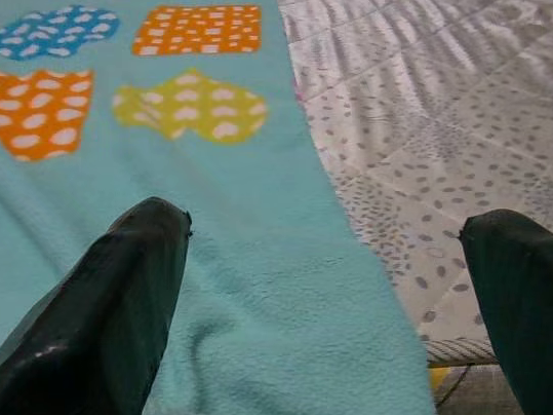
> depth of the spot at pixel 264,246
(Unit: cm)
About 23.5 cm
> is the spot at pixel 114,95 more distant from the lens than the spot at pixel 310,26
No
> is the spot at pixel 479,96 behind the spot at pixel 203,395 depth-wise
Yes
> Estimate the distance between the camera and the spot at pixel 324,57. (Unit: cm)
About 43.0 cm
